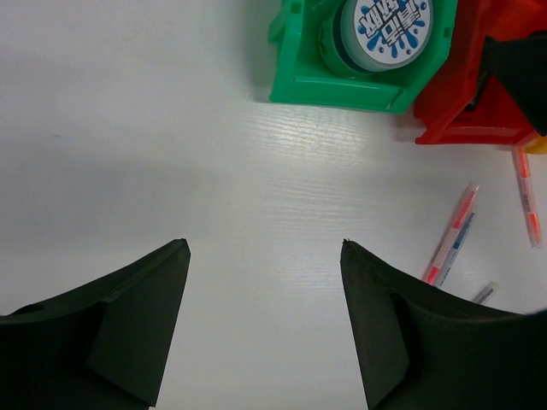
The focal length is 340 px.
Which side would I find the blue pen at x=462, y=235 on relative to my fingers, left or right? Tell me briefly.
With the gripper as reference, the blue pen at x=462, y=235 sits to the right.

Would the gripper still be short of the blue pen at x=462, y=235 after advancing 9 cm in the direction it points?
Yes

